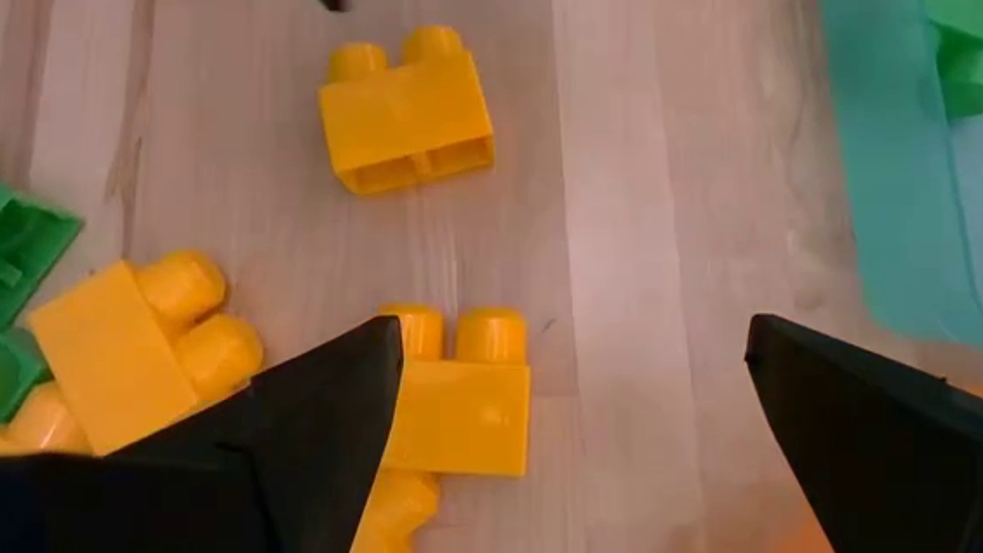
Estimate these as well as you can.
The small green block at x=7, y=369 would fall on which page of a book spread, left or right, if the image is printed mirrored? right
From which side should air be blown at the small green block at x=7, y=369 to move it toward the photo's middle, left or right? left
